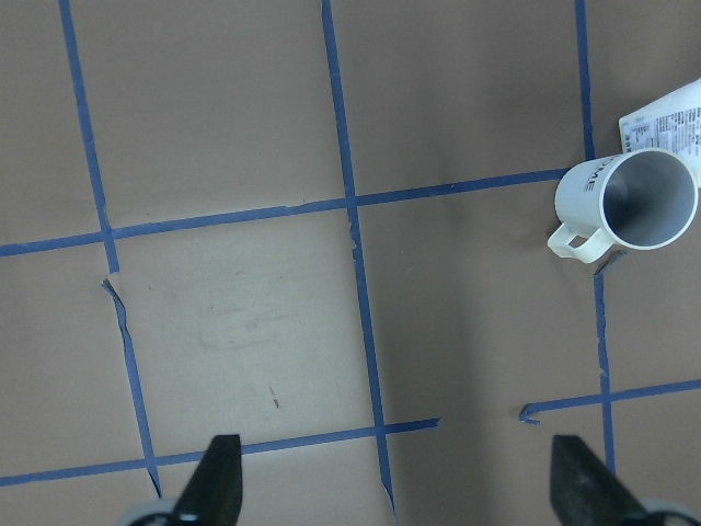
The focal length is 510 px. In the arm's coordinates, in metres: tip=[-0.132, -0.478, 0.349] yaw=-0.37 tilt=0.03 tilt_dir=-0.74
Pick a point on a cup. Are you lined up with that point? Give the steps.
Cup: pixel (633, 199)
Going straight down, the gripper lands at: (356, 281)
Error right in the picture ≈ 0.273 m
Error up in the picture ≈ 0.078 m
Picture right, in the arm's axes = (cos(yaw), sin(yaw)) = (cos(-0.37), sin(-0.37)) = (0.932, -0.362)
Picture up, in the arm's axes = (-sin(yaw), cos(yaw)) = (0.362, 0.932)
Move = error right × picture right + error up × picture up = 0.273 × (0.932, -0.362) + 0.078 × (0.362, 0.932) = (0.283, -0.026) m
Target = tip + move = (-0.132, -0.478) + (0.283, -0.026) = (0.151, -0.504) m
Distance to move = √(0.283² + (-0.026)²) = 0.284 m
Lined up (within 0.02 m)? 0.284 ≥ 0.02, so no
